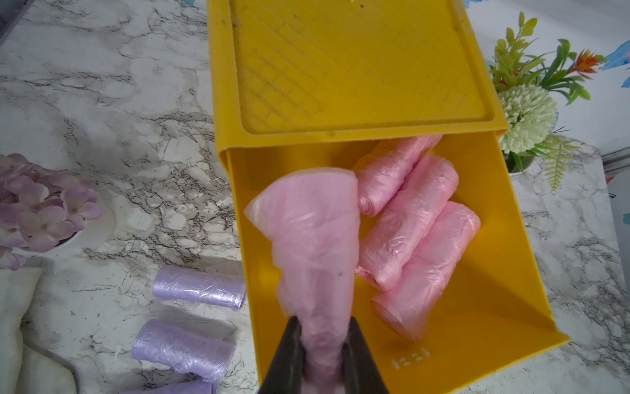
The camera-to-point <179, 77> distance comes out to 13.6 inches.
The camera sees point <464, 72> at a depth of 6.1 inches.
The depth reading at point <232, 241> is 12.1 inches.
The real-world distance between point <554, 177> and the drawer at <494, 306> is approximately 8.3 inches.
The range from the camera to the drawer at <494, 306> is 6.7 inches.
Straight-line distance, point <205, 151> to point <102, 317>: 8.9 inches.
